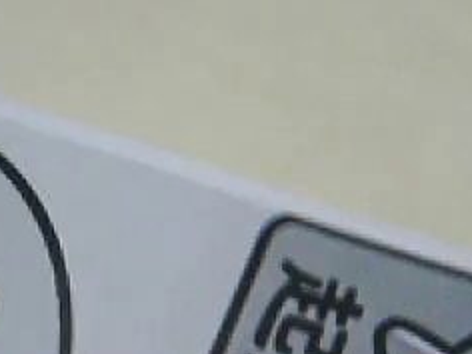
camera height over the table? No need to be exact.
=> 17 centimeters
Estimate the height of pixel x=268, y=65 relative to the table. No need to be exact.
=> 0 centimeters
